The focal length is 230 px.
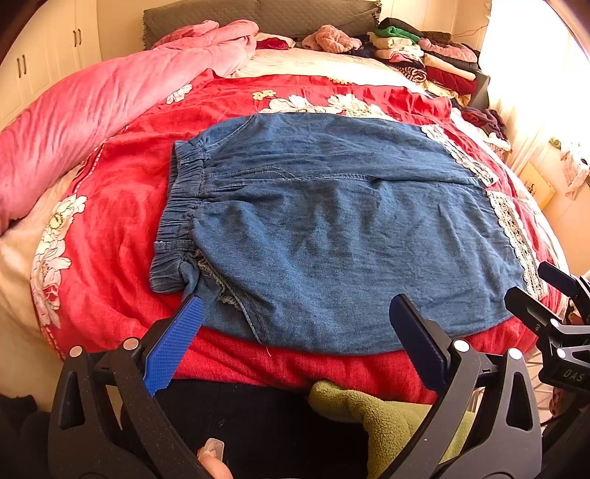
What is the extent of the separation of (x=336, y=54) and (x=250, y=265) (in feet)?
5.47

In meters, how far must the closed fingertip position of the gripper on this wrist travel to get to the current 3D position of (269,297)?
0.03

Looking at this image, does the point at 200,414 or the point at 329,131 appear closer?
the point at 200,414

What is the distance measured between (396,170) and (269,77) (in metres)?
0.45

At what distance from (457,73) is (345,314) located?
6.648 ft

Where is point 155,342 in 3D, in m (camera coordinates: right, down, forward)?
(-0.051, 0.039, 0.065)

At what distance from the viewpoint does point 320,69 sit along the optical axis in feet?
2.50

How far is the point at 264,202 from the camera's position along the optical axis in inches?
8.43

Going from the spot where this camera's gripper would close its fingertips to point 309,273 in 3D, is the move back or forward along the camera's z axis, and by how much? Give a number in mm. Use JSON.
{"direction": "forward", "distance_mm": 49}

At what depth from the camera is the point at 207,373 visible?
0.14 m

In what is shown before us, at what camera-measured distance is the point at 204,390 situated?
0.13 meters

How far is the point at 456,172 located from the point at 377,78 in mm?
765

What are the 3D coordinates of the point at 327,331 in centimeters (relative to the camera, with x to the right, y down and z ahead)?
(2.3, 6.8, 15.0)

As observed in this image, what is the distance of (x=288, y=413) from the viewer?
0.13 m

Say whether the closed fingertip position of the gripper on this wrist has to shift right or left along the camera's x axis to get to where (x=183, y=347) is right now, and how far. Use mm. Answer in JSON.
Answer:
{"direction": "left", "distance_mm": 49}

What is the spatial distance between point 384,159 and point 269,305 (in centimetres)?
22.5

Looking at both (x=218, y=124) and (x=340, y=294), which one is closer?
(x=340, y=294)

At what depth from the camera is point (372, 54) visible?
50.67 inches

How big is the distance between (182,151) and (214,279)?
0.618ft

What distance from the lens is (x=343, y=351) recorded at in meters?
0.15

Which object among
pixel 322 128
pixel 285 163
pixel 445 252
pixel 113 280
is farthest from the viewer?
pixel 322 128

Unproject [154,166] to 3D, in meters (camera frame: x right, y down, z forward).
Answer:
(-0.201, -0.099, 0.272)

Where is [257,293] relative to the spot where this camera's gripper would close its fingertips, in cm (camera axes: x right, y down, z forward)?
(-2.5, 0.4, 1.8)

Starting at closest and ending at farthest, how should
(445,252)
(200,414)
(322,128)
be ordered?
(200,414) → (445,252) → (322,128)

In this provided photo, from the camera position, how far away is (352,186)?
228 mm

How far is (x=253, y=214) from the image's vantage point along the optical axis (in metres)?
0.20

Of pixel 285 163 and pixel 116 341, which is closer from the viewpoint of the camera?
pixel 116 341
